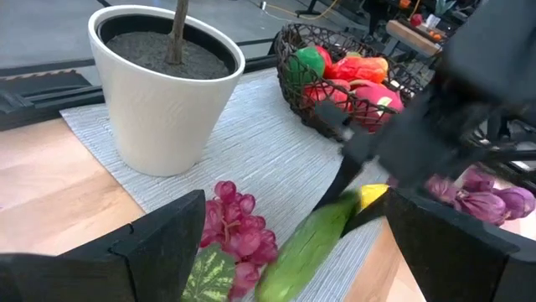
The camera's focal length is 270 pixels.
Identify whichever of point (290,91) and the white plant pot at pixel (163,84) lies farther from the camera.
point (290,91)
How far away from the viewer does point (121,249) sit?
about 60 millimetres
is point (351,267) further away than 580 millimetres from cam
no
